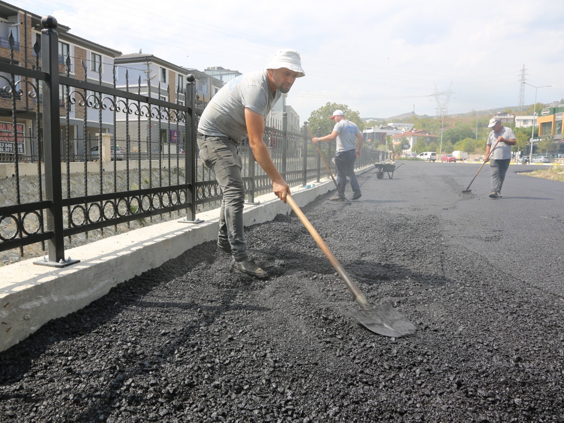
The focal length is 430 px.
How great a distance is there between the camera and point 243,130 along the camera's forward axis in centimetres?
361

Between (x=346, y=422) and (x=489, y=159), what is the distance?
9.48m

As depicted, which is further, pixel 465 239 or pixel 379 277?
pixel 465 239

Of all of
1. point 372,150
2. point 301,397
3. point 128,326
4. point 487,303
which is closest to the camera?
point 301,397

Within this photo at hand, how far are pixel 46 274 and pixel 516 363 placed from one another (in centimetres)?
262

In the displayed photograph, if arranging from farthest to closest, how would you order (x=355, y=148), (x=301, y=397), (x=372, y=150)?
1. (x=372, y=150)
2. (x=355, y=148)
3. (x=301, y=397)

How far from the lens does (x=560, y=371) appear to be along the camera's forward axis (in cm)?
212

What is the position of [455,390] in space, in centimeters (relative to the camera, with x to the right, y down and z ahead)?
(79, 81, 195)

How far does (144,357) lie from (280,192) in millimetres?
1570

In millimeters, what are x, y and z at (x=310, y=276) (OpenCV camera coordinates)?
(233, 531, 3466)

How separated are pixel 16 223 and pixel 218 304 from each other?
1.32 meters

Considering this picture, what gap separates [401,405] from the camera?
6.03ft

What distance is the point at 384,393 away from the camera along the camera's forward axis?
1.92m

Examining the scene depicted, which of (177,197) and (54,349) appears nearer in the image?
(54,349)

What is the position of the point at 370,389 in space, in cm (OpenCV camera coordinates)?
(40, 81, 195)

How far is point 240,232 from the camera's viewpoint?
138 inches

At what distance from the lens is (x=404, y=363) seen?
2160 mm

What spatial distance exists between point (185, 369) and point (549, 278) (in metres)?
3.21

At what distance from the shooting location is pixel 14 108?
8.43ft

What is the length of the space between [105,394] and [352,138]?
786 centimetres

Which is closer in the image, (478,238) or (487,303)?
(487,303)

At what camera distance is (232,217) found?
351cm

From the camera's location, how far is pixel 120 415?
1732 mm
